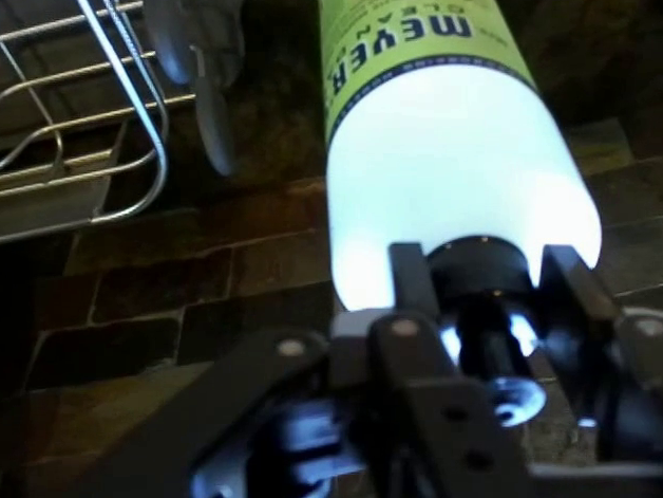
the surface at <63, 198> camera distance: 43.8 centimetres
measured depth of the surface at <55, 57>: 42.9 centimetres
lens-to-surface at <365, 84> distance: 19.7 centimetres
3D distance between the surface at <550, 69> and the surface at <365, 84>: 33.0 centimetres
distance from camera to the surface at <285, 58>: 48.4 centimetres
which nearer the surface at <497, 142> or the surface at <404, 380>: the surface at <404, 380>
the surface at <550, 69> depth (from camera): 49.0 centimetres
